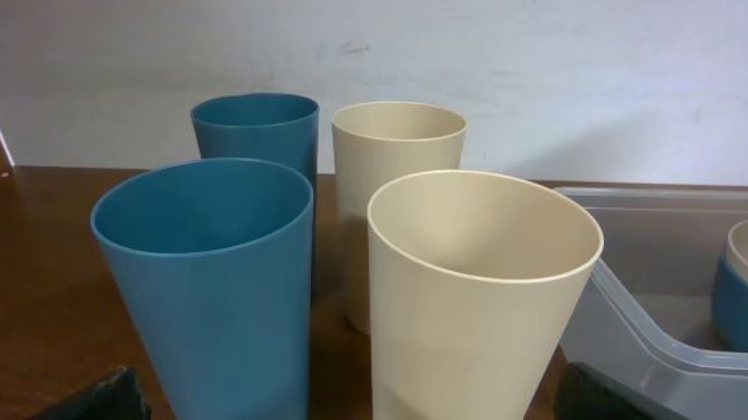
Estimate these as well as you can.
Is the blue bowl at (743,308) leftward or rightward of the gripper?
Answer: Right
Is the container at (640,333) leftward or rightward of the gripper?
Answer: Right
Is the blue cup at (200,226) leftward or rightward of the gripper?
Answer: Left
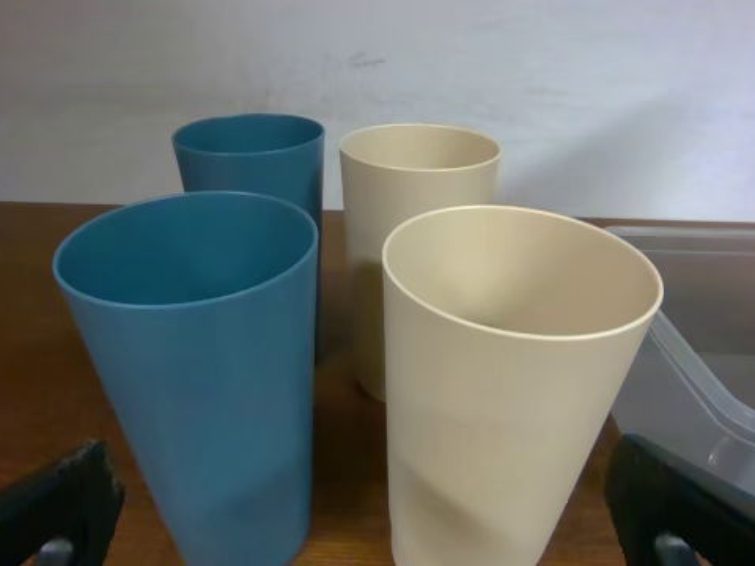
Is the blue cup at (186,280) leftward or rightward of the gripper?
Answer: Left
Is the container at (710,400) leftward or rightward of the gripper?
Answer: Right
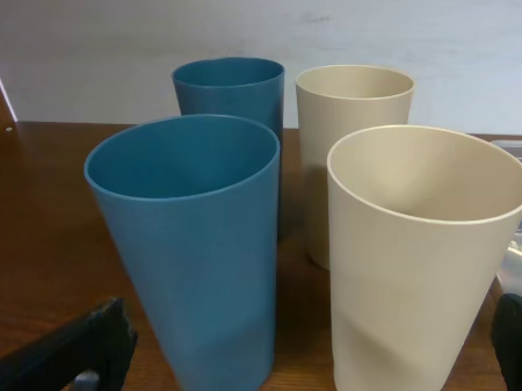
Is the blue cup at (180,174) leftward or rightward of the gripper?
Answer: Left
